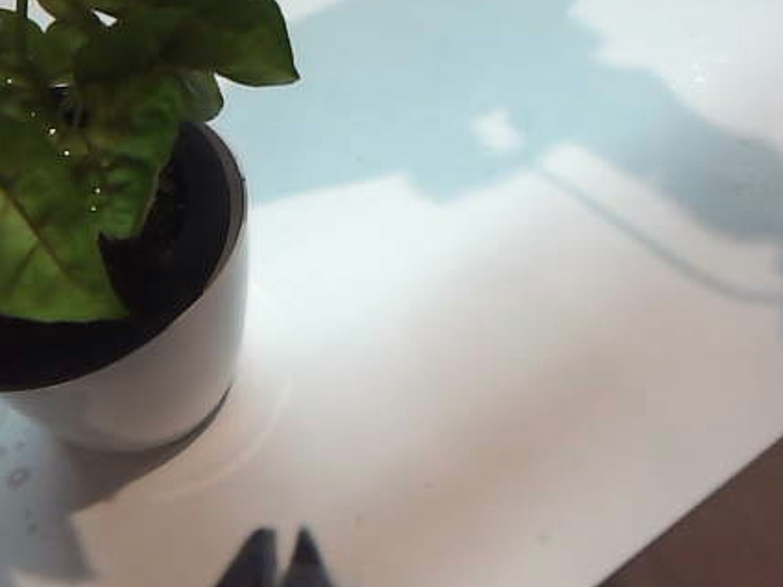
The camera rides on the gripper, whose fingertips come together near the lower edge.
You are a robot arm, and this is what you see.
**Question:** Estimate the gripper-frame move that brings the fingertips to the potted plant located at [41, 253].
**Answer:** left: 2.8 inches, down: 1.0 inches and forward: 4.3 inches

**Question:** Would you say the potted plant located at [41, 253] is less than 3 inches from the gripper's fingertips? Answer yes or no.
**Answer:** no

